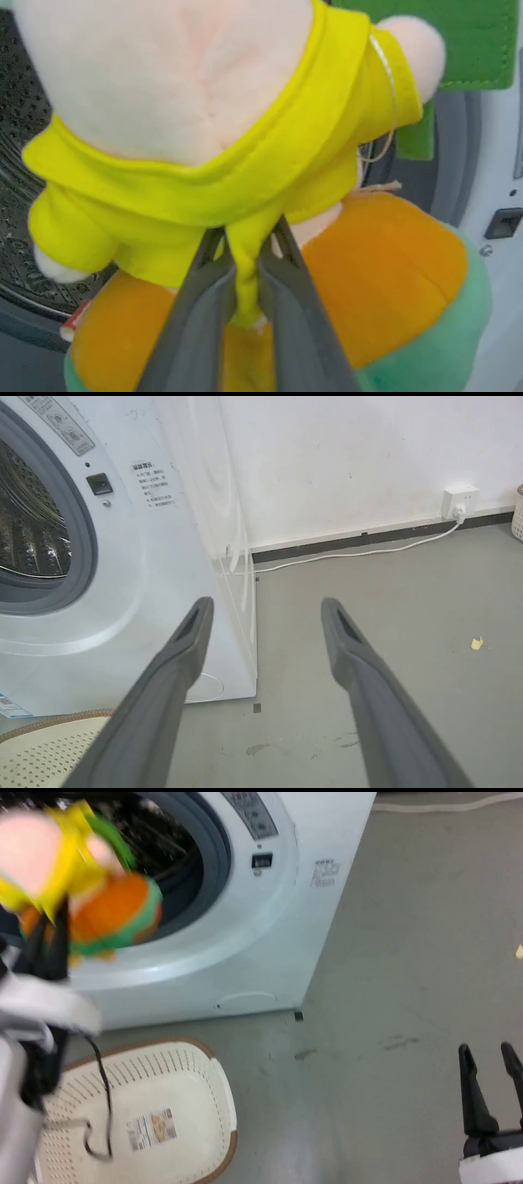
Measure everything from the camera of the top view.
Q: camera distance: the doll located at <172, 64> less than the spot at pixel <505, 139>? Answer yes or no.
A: Yes.
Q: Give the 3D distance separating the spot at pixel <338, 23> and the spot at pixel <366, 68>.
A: 0.013 m.
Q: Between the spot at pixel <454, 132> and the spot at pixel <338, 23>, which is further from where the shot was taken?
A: The spot at pixel <454, 132>.
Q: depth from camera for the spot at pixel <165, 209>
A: 0.090 m.
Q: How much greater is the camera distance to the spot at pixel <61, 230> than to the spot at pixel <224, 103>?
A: 0.025 m.
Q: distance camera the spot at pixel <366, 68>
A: 0.091 m.
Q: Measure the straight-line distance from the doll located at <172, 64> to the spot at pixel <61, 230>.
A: 0.061 m.
